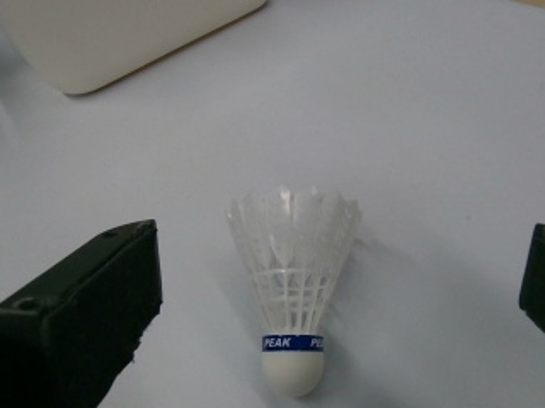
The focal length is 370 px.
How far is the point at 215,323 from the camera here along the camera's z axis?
0.602 feet

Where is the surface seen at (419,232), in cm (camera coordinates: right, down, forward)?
(7.8, 1.5, 19.0)

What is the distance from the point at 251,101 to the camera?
0.29 metres

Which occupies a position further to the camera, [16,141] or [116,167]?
[16,141]

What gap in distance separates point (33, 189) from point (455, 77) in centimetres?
31.8

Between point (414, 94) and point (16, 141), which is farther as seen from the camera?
point (16, 141)

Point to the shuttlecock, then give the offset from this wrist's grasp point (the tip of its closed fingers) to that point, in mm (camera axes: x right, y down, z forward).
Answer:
[293, 272], offset (-9, 21, 37)

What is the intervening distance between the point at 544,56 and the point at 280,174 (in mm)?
218

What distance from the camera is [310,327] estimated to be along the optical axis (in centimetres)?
14.6

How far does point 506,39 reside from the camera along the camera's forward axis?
280mm

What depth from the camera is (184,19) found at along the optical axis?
34.5cm

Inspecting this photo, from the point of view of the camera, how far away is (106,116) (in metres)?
0.32

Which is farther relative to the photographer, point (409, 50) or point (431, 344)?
point (409, 50)

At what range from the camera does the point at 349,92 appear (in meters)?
0.28

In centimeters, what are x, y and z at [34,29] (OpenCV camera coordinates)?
(-17.5, -13.0, 28.8)

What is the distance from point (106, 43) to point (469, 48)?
29.7cm

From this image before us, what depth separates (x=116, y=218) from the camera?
0.794ft

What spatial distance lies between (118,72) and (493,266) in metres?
0.33
